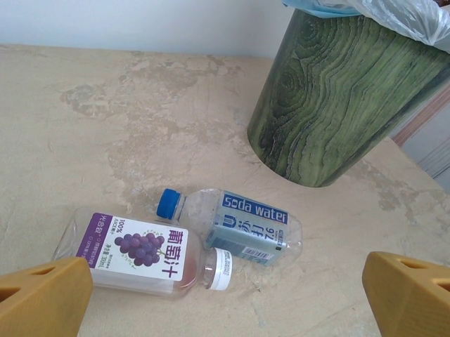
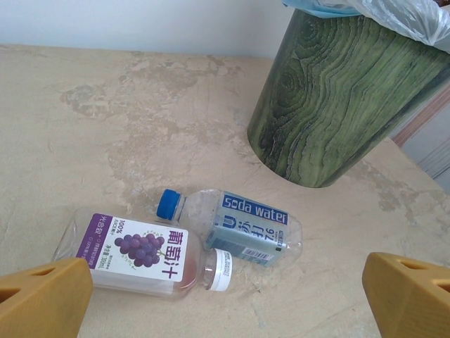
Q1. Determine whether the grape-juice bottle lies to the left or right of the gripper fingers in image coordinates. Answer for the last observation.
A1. left

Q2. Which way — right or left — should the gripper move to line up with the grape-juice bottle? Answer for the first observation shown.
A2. left

